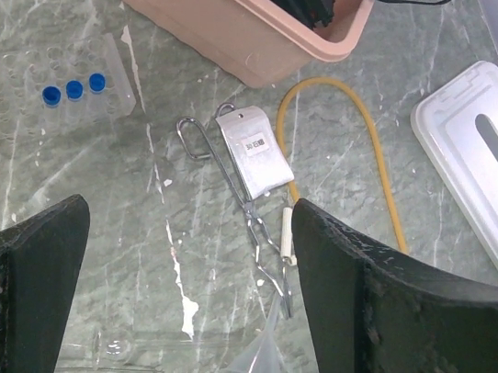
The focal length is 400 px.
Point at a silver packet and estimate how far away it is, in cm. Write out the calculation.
Pixel: (254, 150)
Edges: (236, 109), (272, 188)
Span in the image = sqrt((272 - 236)^2 + (188 - 109)^2) = 87 px
Real span: about 9.5 cm
Distance = focal length * real span / span in the image = 400 * 9.5 / 87 = 43.7 cm
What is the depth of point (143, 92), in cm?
41.8
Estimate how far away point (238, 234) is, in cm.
41.7
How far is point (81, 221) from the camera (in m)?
0.139
